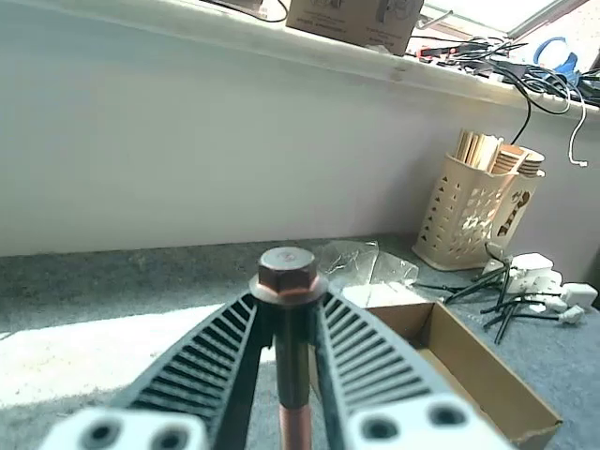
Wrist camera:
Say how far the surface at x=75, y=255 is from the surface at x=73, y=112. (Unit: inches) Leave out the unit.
6.1
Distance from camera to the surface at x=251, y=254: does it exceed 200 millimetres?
Yes
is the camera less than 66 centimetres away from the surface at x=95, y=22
Yes
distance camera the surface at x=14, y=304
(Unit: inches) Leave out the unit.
14.8
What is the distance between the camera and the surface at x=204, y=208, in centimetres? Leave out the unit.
51.8
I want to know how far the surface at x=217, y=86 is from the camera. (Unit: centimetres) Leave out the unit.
45.1
